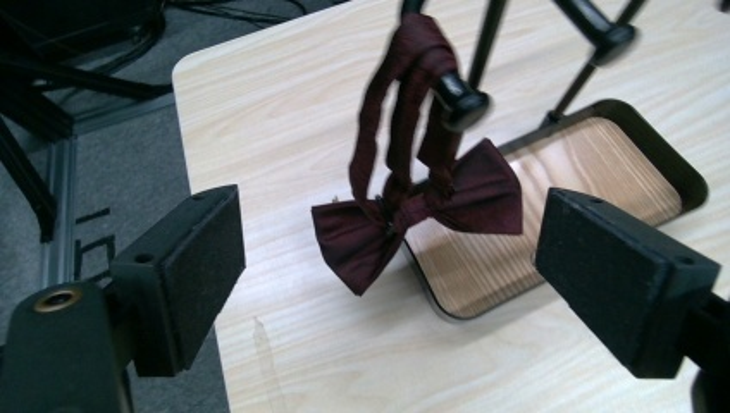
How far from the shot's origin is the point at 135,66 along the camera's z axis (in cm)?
129.0

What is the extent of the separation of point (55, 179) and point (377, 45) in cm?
121.0

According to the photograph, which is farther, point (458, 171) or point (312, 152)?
point (312, 152)

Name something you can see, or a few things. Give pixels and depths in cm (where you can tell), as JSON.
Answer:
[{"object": "black rack", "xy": [460, 95], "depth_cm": 9.8}, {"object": "dark red bow tie", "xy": [419, 210]}]

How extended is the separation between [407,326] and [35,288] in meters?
1.17

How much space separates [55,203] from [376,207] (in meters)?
1.27

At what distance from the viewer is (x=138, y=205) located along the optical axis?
41.64 inches

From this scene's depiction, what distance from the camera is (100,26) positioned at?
1.25 metres

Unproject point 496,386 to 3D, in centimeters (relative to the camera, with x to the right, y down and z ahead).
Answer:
(8.4, 11.5, 23.8)

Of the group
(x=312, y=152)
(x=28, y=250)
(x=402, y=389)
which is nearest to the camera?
(x=402, y=389)

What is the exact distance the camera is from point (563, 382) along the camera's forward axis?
0.771 feet

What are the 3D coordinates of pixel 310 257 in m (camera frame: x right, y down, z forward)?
(-0.041, 0.038, 0.285)

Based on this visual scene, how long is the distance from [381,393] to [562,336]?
0.410 ft

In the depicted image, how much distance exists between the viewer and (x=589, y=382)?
23.4cm

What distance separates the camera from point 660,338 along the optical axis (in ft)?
0.23

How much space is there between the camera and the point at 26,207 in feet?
3.59

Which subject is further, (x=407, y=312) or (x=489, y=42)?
(x=407, y=312)

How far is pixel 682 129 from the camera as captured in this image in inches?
11.76
